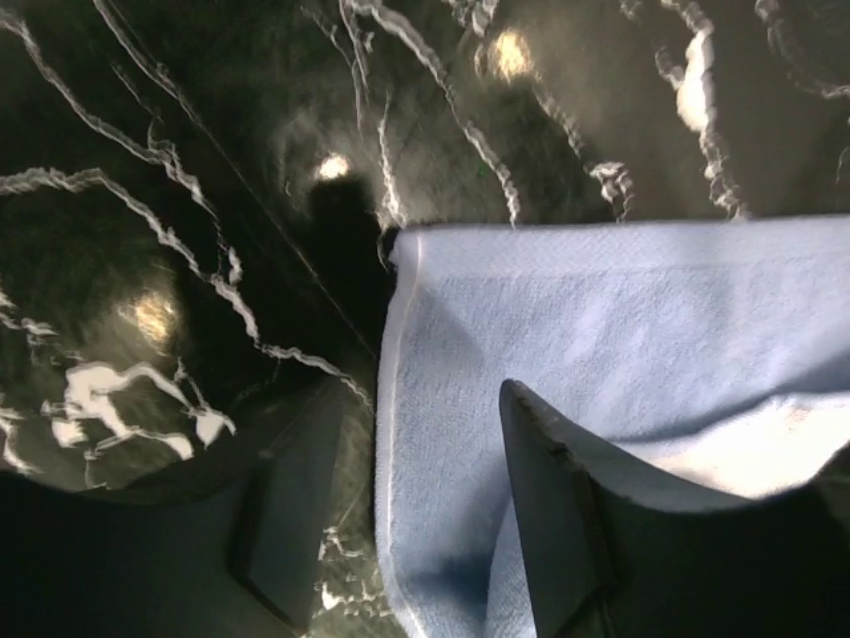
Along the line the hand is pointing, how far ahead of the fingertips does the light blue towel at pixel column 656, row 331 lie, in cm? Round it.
4 centimetres
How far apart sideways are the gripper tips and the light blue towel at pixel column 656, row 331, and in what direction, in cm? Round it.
Right: 8 centimetres
